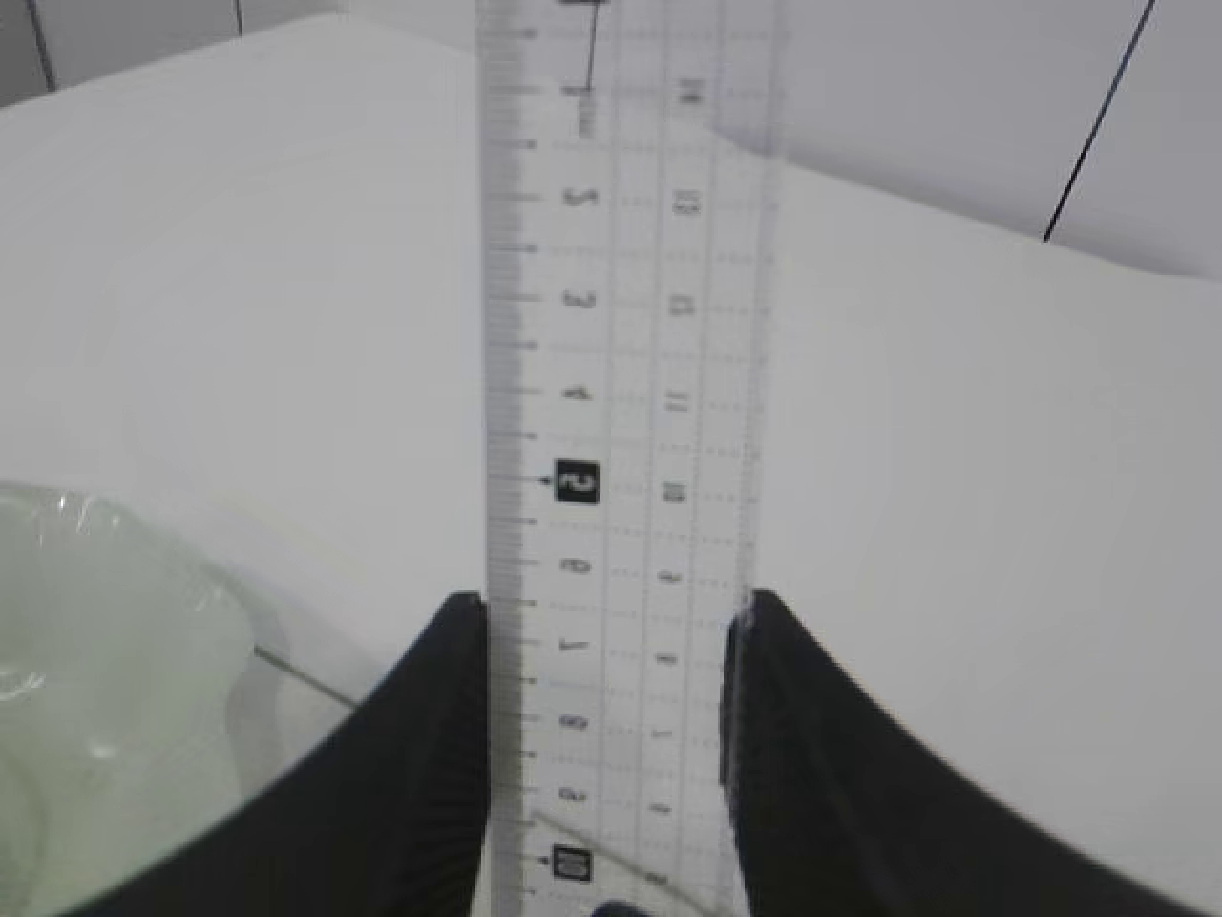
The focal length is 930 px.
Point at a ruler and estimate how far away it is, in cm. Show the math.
Position in the image: (634, 109)
Edges: (487, 458), (755, 458)
Size in the image = 755 - 487 = 268 px
Real size ≈ 3.1 cm
Depth = focal length · real size / size in the image = 930 · 3.1 / 268 = 10.8 cm
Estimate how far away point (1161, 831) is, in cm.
32.9
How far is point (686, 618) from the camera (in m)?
0.114
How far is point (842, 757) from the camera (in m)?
0.079
